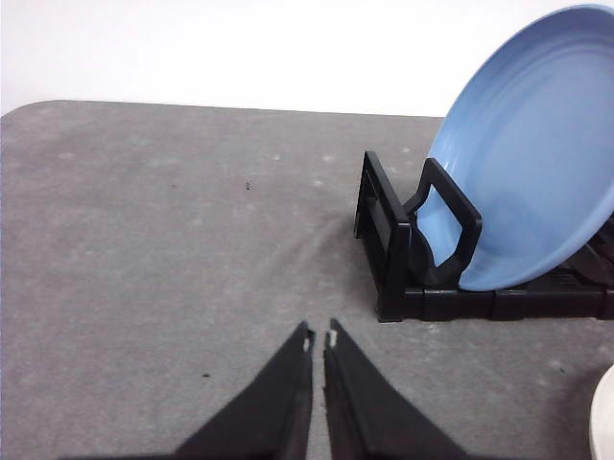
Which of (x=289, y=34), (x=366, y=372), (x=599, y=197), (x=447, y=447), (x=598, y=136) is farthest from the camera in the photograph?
(x=289, y=34)

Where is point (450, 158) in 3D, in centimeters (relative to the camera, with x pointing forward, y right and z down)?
(38.9, 11.7, -6.3)

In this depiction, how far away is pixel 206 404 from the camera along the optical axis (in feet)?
0.780

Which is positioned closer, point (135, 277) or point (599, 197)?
point (599, 197)

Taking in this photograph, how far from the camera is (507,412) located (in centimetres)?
24.7

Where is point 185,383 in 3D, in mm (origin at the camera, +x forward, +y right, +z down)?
(249, -76, 88)

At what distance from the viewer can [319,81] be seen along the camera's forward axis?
68.9 centimetres

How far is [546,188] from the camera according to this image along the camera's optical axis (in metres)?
0.292

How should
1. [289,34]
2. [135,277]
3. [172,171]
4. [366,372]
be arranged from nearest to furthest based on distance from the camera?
[366,372]
[135,277]
[172,171]
[289,34]

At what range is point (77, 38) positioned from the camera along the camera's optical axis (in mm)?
645

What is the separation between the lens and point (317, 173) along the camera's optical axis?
1.676 feet

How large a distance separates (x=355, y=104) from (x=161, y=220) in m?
0.420

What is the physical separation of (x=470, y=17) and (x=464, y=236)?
1.627ft

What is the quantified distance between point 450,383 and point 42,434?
0.725 ft

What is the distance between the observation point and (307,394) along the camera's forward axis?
9.8cm

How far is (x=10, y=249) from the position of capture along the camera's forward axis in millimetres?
347

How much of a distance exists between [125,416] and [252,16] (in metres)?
0.577

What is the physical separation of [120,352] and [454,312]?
0.219 metres

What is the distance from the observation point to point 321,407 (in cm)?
24.2

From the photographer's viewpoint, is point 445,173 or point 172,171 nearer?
point 445,173

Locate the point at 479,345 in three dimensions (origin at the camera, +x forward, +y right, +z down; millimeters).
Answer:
(290, 106, 77)

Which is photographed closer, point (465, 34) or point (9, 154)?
point (9, 154)

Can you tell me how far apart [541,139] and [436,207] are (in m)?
0.095
